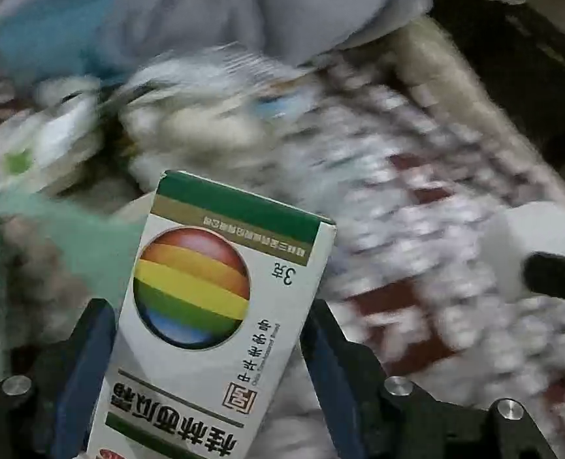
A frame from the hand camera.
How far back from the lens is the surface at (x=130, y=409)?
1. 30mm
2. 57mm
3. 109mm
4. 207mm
3
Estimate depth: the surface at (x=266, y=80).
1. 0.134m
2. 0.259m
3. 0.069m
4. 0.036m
2
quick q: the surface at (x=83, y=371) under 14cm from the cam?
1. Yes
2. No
1
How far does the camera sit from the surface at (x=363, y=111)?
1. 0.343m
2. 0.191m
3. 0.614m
1
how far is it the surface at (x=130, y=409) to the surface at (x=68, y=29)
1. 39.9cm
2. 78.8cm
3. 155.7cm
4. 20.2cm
4
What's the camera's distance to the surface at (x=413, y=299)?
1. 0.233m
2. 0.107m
1
